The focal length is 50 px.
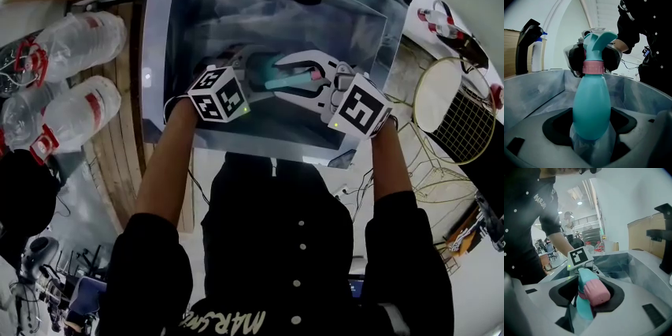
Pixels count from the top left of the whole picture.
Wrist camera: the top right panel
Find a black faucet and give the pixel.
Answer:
(527, 42)

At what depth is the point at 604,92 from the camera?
6.3 centimetres

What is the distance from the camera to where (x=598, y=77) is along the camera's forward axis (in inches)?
2.47

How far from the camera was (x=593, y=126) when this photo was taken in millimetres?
61

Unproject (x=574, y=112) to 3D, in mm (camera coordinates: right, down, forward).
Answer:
(-21, 43, 69)

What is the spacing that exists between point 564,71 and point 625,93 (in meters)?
0.347

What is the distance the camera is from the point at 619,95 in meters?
0.260

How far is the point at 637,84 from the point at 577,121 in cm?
20.7

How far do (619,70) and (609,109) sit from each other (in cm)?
385.2

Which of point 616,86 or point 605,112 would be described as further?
point 616,86

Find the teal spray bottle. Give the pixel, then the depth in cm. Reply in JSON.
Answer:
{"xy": [591, 104], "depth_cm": 5.9}

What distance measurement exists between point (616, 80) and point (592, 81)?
23.8 centimetres

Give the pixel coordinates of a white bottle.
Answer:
(537, 54)

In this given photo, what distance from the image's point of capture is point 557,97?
0.745ft

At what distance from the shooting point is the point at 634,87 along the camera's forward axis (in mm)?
142

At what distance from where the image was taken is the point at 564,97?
23.7 centimetres

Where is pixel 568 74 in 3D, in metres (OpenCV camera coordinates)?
(-0.111, -0.054, 0.276)

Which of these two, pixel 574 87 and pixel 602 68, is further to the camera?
pixel 574 87

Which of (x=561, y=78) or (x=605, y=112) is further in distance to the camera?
(x=561, y=78)

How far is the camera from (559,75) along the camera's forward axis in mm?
245
